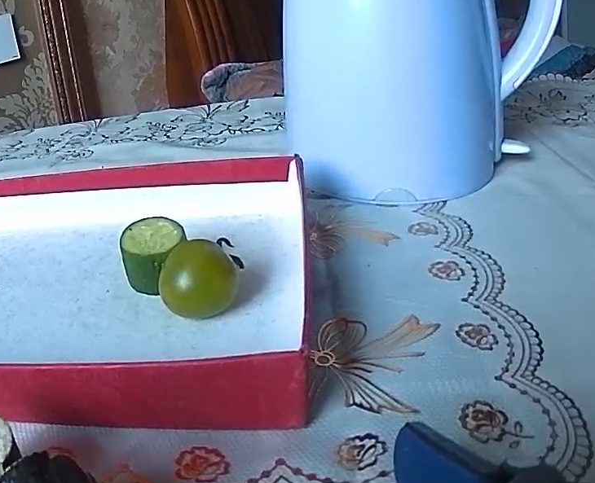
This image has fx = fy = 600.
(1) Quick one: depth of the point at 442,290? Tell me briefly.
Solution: Maybe 28.1 cm.
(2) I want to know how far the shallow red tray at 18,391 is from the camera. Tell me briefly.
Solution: About 19.5 cm.
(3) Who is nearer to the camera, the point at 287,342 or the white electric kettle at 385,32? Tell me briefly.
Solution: Should be the point at 287,342.
